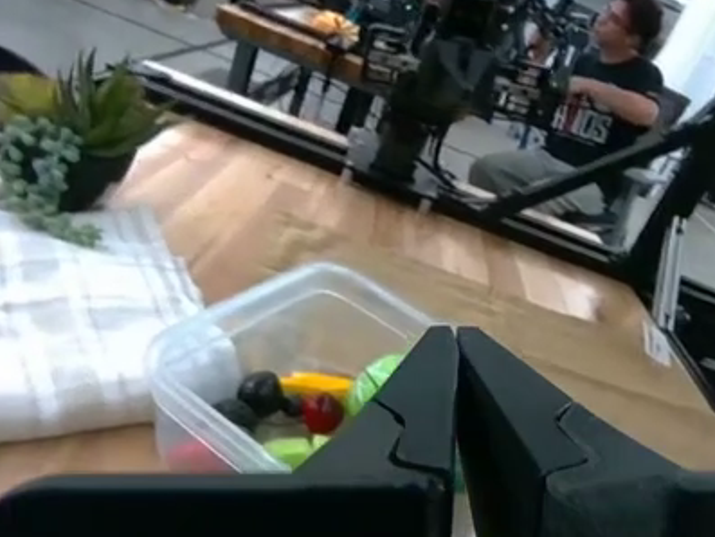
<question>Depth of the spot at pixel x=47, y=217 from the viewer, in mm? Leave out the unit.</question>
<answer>417</answer>
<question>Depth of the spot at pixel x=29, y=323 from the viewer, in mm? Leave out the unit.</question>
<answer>320</answer>
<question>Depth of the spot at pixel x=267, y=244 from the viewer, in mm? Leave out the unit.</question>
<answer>532</answer>
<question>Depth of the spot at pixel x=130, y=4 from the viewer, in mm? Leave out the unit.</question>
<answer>5283</answer>
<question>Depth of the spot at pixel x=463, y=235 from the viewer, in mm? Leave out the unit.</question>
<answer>722</answer>
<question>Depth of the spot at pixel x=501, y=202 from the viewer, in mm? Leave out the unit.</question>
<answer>762</answer>
